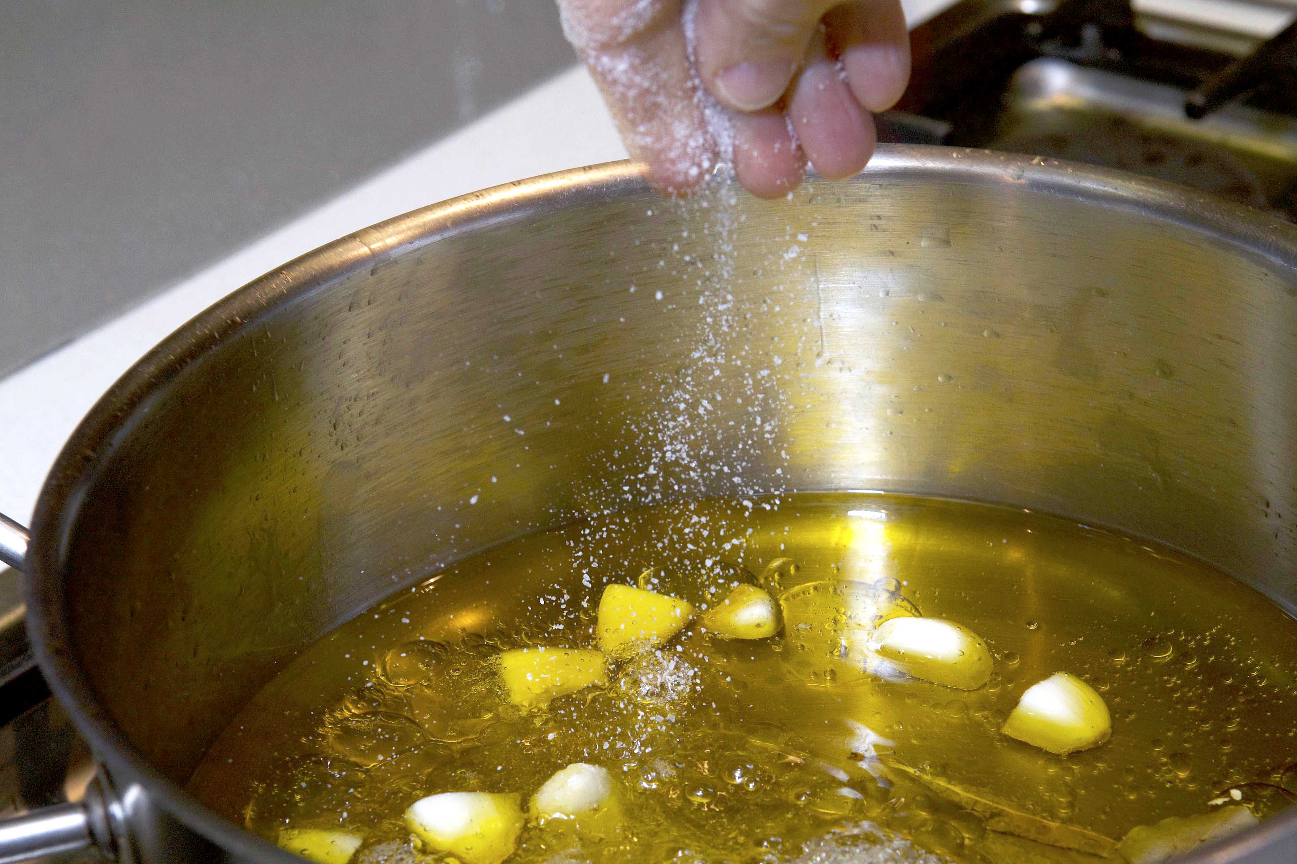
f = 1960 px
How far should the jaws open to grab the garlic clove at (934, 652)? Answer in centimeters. 1.2 centimetres
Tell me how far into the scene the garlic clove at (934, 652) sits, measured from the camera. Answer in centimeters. 38.0 centimetres
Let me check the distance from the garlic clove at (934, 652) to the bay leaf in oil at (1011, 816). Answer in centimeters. 4.3 centimetres
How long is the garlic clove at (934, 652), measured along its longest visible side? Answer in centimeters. 2.4 centimetres
